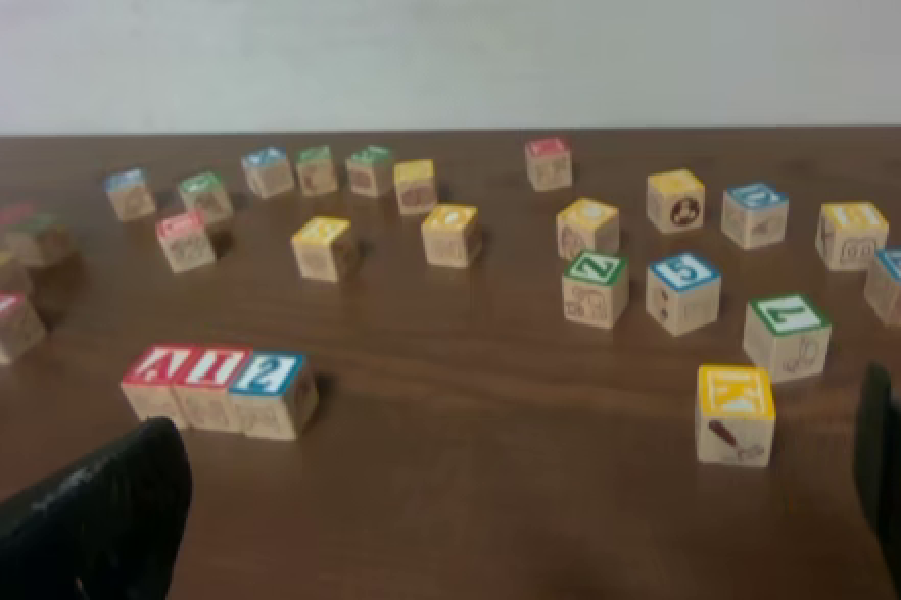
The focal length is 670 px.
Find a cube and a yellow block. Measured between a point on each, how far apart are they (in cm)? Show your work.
Cube: pixel (272, 392), depth ~ 31.3 cm
Yellow block: pixel (734, 394), depth ~ 28.6 cm
Offset in the image plane ~ 20.9 cm
Depth offset = 31.3 - 28.6 = 2.7 cm
Total distance = sqrt(offset in the image plane**2 + depth offset**2) = sqrt(20.9**2 + 2.7**2) = 21.1 cm
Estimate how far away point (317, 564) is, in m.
0.269
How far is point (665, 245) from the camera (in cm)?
44.6
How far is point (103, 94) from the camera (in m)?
0.710
